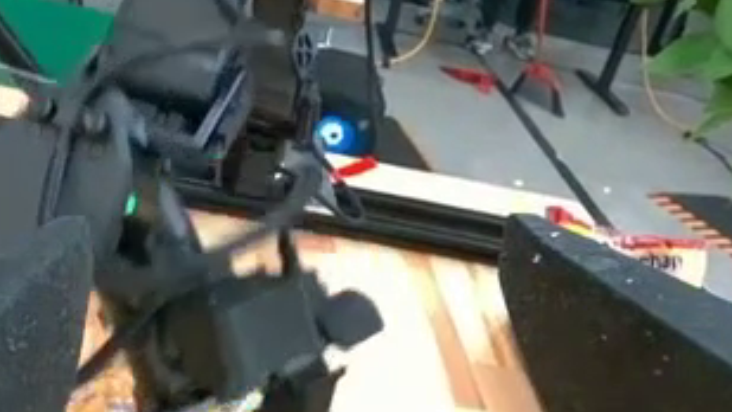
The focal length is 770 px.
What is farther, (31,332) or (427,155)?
(427,155)

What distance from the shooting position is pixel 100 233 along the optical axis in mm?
277

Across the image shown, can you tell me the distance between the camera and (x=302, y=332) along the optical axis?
1.078ft

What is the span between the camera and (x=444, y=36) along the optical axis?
14.102 feet

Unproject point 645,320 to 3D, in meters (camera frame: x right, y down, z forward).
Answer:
(0.027, 0.011, 0.082)

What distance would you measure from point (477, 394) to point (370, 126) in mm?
1593

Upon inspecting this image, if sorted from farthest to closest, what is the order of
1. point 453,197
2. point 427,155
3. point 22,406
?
point 427,155 > point 453,197 > point 22,406

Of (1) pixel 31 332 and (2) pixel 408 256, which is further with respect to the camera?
(2) pixel 408 256

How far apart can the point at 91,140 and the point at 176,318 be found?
85 mm

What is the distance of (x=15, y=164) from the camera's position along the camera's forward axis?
10.93 inches

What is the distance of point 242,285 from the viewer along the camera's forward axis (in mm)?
320

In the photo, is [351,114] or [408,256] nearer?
[408,256]

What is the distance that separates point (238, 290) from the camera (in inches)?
12.41

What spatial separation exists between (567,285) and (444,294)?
2.002 feet

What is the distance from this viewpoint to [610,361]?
0.088 meters

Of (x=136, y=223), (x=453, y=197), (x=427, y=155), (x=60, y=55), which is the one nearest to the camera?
(x=136, y=223)

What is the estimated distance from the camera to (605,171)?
363.0 centimetres

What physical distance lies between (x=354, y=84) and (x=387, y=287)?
1531 mm

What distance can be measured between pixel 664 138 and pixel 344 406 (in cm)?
412.1

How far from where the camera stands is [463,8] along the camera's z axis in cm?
420.6

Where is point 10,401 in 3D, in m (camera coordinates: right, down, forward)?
(-0.036, 0.020, 0.075)

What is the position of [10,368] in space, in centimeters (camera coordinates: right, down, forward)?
(-3.5, 1.6, 7.4)

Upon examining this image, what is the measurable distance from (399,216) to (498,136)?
2.883m
